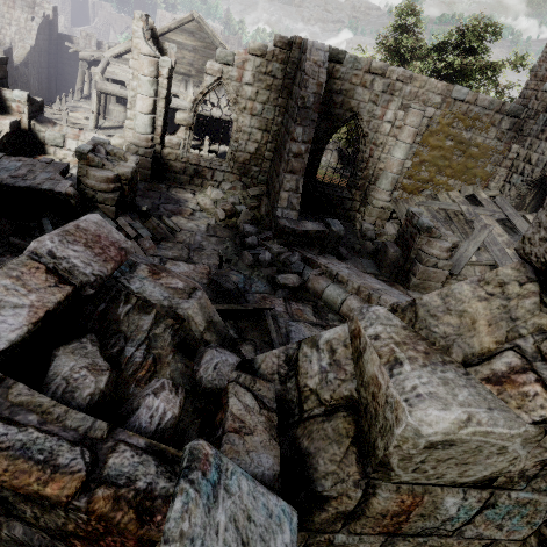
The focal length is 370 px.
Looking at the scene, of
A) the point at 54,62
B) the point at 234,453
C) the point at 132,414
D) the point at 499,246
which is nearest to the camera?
the point at 132,414

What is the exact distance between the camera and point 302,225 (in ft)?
38.2

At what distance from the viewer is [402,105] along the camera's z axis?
1438 centimetres

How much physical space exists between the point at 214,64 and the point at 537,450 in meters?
14.3

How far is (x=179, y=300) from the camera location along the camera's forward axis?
74.0 inches

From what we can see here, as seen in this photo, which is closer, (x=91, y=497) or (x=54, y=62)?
(x=91, y=497)

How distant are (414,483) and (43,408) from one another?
158 centimetres

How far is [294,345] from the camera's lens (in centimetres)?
219

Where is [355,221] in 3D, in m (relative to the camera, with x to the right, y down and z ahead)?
(3.61, -2.36, 16.67)

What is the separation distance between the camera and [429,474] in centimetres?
171

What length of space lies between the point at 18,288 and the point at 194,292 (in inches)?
34.9

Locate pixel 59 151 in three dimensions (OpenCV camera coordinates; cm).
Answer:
(-829, -474, 1388)

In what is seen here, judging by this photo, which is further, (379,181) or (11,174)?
(379,181)

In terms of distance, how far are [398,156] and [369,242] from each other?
4125 millimetres

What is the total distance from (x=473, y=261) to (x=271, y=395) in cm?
1321

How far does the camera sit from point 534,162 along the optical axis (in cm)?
1509

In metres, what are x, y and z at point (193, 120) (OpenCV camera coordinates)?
(-3.13, -5.94, 14.09)

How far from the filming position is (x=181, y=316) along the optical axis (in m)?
1.88

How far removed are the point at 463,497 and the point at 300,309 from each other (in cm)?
763

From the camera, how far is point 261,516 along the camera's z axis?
116 cm

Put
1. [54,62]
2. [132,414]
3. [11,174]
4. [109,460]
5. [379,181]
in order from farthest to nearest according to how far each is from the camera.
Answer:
[54,62] > [379,181] > [11,174] > [132,414] > [109,460]

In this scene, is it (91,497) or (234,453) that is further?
(234,453)

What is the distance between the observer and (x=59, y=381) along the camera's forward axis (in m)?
1.23
